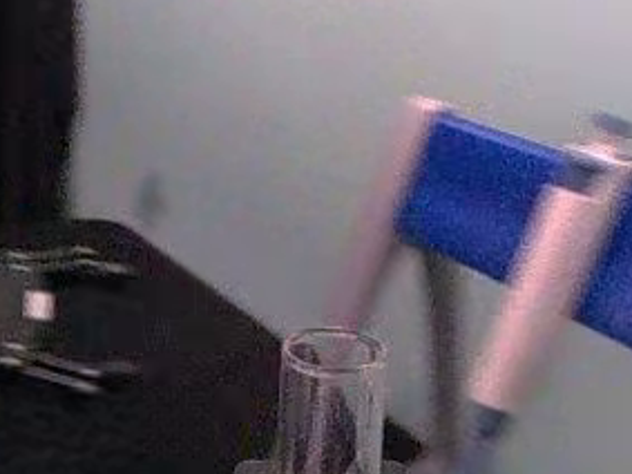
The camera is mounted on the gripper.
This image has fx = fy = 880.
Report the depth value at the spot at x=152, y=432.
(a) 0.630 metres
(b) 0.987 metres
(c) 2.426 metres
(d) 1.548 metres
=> a
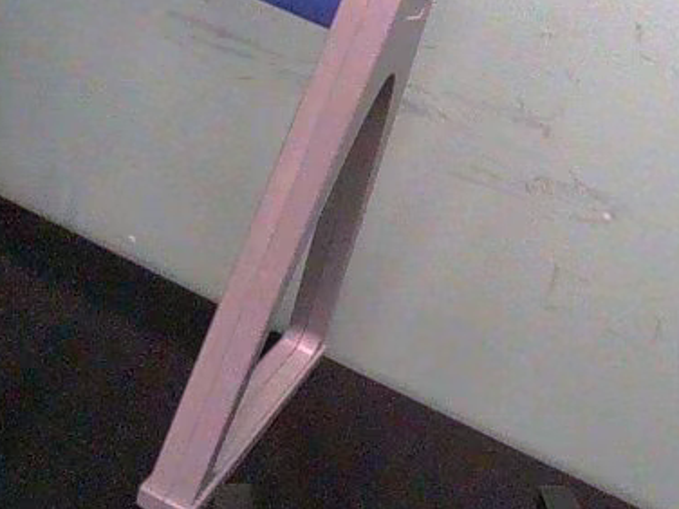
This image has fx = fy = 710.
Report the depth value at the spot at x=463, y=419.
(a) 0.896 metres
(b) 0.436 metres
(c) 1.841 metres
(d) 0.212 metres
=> b
